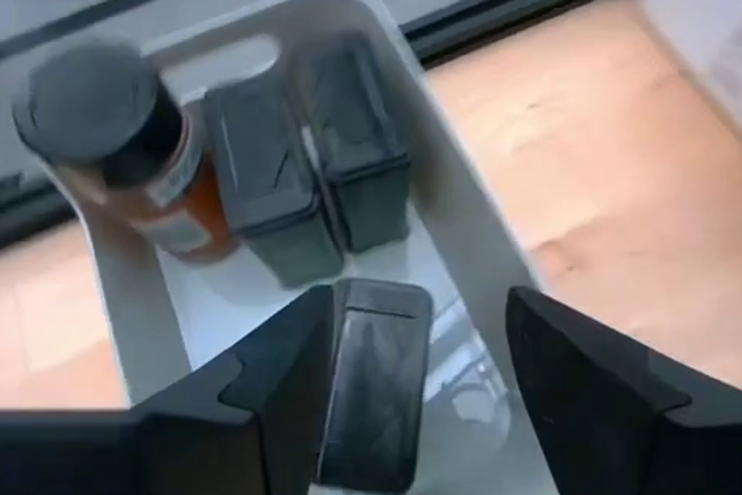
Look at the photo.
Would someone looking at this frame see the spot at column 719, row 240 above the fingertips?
Yes.
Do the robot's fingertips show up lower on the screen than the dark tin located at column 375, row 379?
No.
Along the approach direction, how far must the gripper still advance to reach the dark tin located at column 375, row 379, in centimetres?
Approx. 1.8 centimetres.
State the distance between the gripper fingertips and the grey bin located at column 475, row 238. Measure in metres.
Around 0.080 metres, I'd say.
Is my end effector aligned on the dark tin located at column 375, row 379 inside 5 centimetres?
Yes
